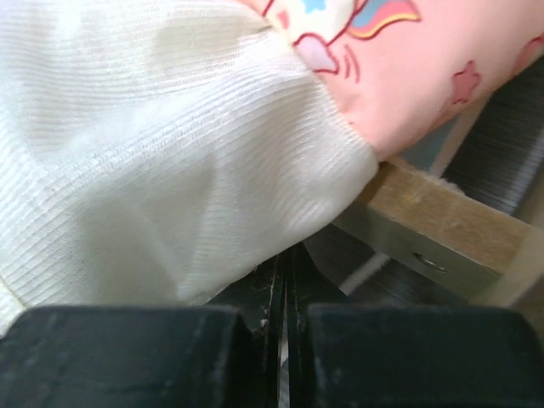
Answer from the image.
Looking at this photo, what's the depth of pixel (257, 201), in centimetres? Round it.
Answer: It's roughly 7 cm from the lens.
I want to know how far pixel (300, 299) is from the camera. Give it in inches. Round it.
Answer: Somewhere near 3 in.
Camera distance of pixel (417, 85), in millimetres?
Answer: 70 mm.
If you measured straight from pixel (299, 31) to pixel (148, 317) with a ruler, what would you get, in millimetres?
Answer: roughly 60 mm
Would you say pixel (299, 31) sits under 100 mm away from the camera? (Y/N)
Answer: Y
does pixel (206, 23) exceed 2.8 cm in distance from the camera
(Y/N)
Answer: Y
